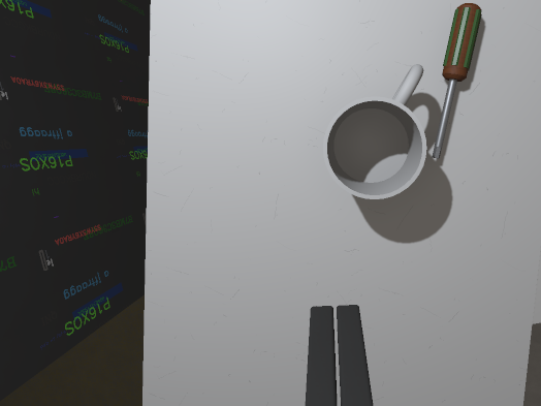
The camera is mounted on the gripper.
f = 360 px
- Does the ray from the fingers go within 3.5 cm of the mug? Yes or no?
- no
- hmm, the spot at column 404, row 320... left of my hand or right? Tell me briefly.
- Should be right.
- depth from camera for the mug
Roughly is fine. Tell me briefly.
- 33 cm from the camera.
